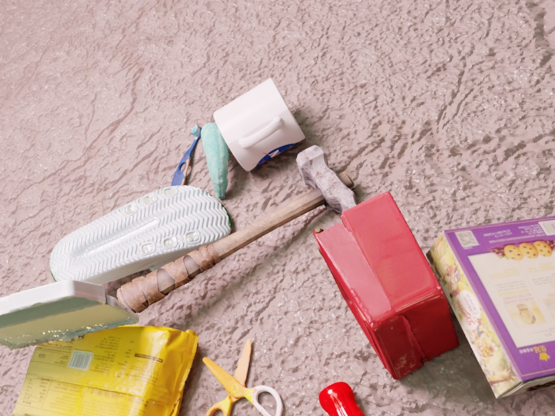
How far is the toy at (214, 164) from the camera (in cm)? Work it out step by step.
Edges: (206, 123), (224, 198)
Real size ≈ 10.6 cm
Size in pixels = √((224 - 206)² + (198 - 123)²) = 77 px
Focal length ≈ 610 px
Depth = focal length × real size / size in pixels = 610 × 10.6 / 77 = 84.0 cm
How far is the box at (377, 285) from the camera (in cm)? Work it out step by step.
Edges: (347, 209), (429, 359)
Real size ≈ 16.7 cm
Size in pixels = √((429 - 347)² + (359 - 209)²) = 171 px
Depth = focal length × real size / size in pixels = 610 × 16.7 / 171 = 59.6 cm
